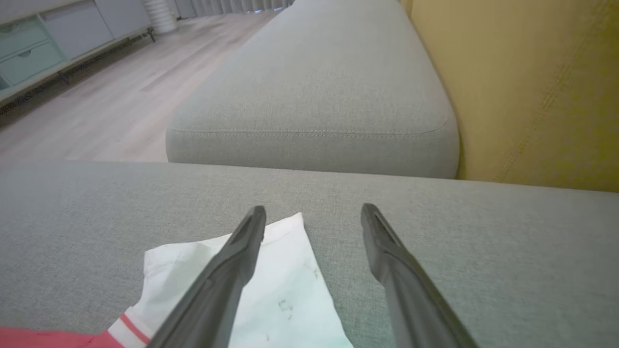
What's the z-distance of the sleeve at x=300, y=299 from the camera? Depth: 154 millimetres.
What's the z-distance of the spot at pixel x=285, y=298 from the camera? Depth: 157 millimetres.
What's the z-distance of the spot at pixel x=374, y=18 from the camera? Depth: 740 millimetres.
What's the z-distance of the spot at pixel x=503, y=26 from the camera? Depth: 307 millimetres.
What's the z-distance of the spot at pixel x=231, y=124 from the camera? Depth: 421 millimetres.
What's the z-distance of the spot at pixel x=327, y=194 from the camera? Depth: 241 millimetres.
